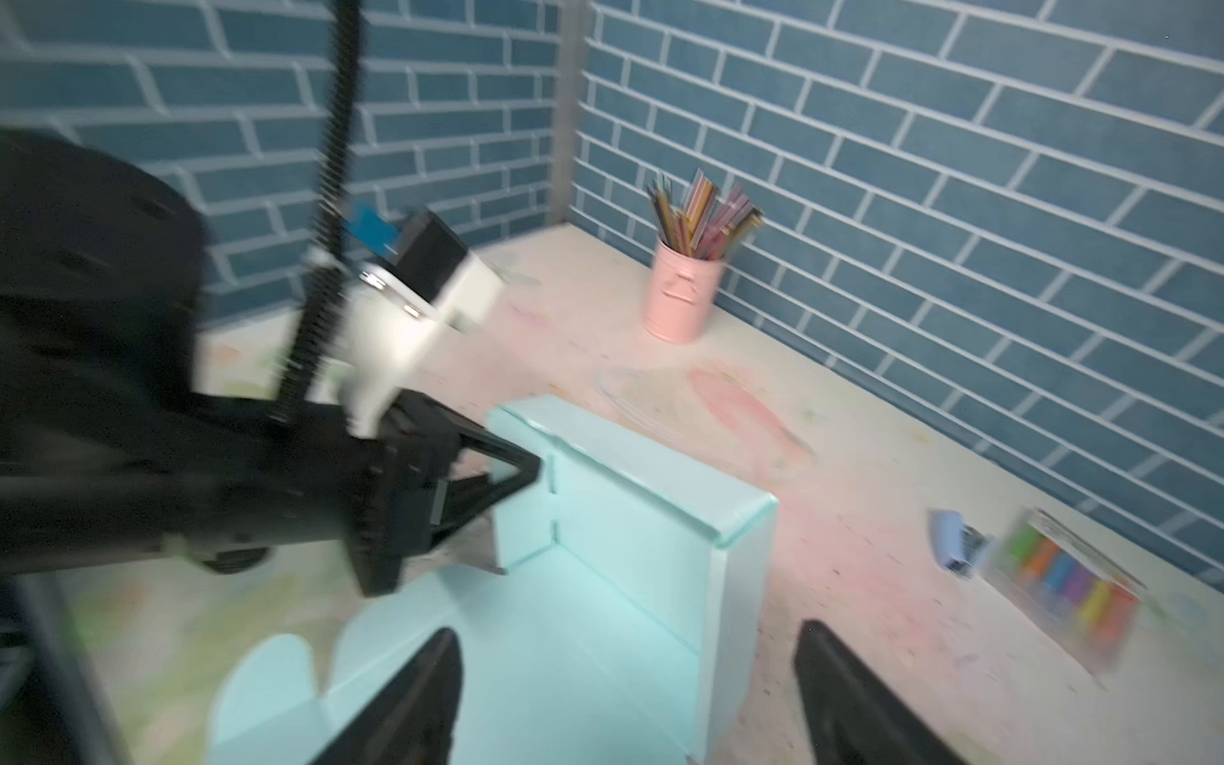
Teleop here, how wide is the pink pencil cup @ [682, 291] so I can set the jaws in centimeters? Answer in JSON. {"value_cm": 8.8}
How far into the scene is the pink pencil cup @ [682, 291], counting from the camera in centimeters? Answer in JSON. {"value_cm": 55.8}
